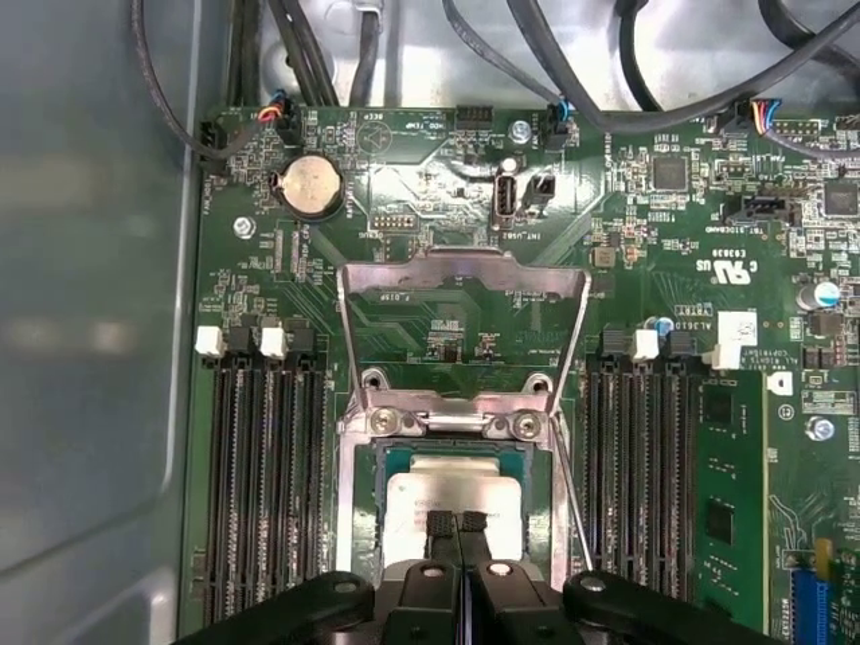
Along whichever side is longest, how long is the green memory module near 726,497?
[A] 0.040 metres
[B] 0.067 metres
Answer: B
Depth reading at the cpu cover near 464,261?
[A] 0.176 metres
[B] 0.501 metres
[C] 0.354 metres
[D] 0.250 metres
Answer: A
